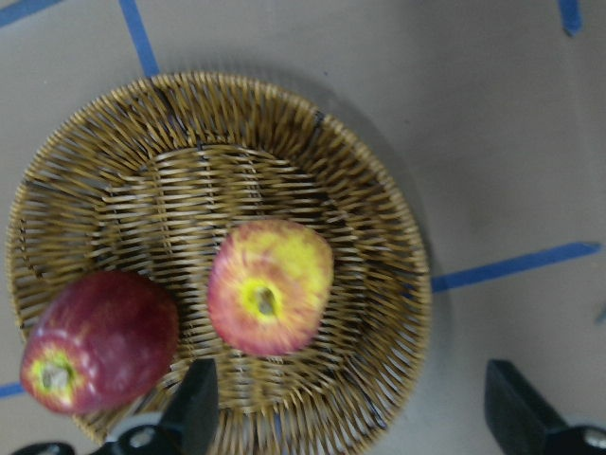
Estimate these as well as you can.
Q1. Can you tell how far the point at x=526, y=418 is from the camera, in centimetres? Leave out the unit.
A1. 11.6

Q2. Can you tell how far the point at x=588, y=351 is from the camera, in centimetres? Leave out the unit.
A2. 27.0

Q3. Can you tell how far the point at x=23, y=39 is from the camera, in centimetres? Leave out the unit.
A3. 27.2

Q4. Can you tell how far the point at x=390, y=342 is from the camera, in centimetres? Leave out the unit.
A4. 26.3

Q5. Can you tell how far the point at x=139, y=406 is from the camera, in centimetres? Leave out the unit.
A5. 29.0

